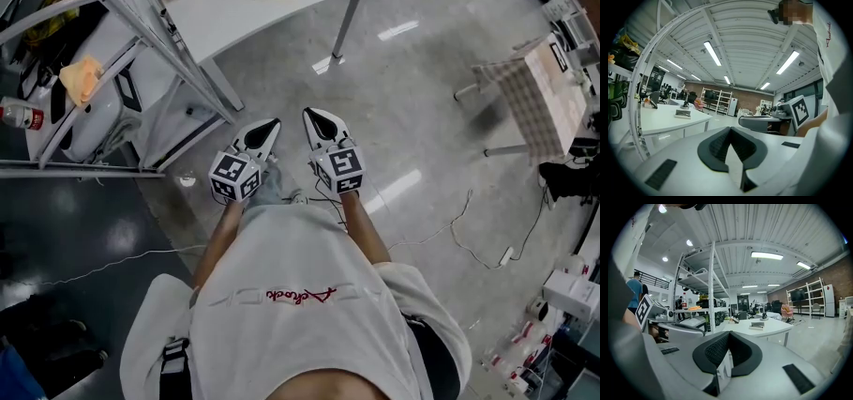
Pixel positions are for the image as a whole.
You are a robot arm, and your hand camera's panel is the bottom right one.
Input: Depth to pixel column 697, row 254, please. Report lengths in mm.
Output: 660
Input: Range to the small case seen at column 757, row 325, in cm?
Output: 61.9
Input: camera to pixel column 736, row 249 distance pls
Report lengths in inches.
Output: 61.0
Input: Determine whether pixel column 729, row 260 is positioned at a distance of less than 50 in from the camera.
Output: No.
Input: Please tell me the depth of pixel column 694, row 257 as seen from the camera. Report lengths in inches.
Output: 27.5
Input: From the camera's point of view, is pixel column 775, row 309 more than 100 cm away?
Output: Yes.
